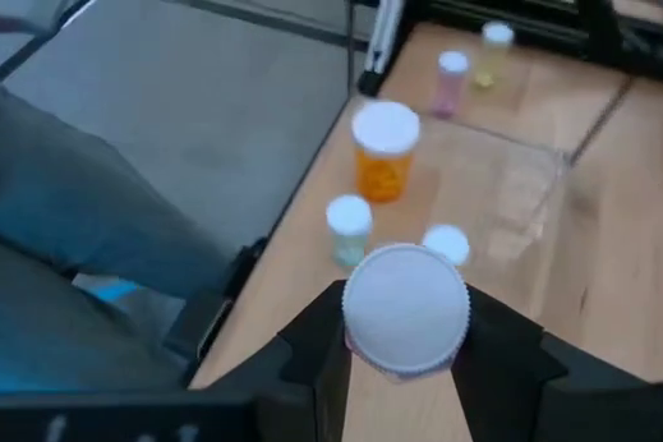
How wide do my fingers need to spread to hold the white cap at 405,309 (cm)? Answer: The white cap at 405,309: about 2.6 cm.
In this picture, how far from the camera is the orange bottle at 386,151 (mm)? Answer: I'd estimate 267 mm.
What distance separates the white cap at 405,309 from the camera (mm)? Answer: Close to 83 mm.
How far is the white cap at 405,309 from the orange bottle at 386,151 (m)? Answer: I'd say 0.196 m.
